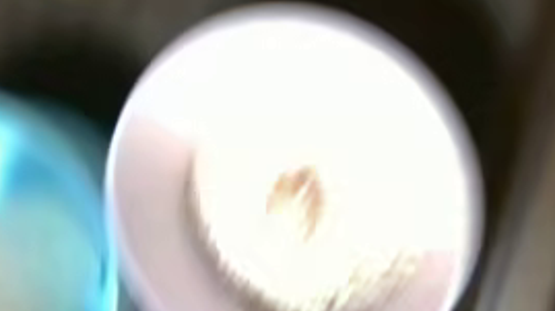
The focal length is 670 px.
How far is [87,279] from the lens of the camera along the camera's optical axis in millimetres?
274

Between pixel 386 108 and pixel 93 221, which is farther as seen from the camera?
pixel 93 221

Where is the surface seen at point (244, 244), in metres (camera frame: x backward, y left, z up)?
(-0.264, 0.012, -0.035)

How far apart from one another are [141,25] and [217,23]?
1.26 inches

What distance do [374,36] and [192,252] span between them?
0.357ft

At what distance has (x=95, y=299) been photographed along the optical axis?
27.6 cm

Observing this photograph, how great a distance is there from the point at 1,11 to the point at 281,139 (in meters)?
0.132

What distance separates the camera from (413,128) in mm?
231

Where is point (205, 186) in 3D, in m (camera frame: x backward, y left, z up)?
(-0.263, 0.027, -0.012)

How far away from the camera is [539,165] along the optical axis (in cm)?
22.4

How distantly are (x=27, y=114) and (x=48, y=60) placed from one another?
2.6cm

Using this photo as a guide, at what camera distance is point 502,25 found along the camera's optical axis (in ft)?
0.719

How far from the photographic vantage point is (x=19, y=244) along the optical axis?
25.3 centimetres

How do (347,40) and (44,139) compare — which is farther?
(44,139)

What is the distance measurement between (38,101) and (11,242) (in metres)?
0.066

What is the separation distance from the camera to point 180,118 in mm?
251

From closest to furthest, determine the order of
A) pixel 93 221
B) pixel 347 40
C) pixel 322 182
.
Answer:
1. pixel 347 40
2. pixel 322 182
3. pixel 93 221

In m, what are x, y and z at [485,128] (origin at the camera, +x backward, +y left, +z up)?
(-0.228, -0.073, 0.009)

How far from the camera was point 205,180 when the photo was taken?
0.863 ft

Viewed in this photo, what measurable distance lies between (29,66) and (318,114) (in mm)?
127

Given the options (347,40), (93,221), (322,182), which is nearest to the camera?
(347,40)

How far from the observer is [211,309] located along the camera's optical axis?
265 mm
